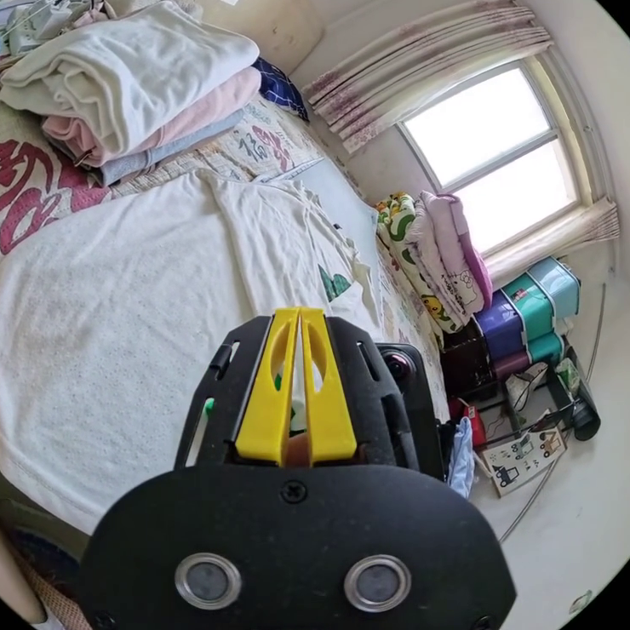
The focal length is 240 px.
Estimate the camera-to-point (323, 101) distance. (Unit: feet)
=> Approx. 4.4 ft.
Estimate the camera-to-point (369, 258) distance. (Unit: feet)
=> Approx. 3.0 ft.
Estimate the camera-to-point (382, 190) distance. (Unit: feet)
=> Approx. 5.8 ft.
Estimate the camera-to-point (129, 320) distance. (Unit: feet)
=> Approx. 0.6 ft.
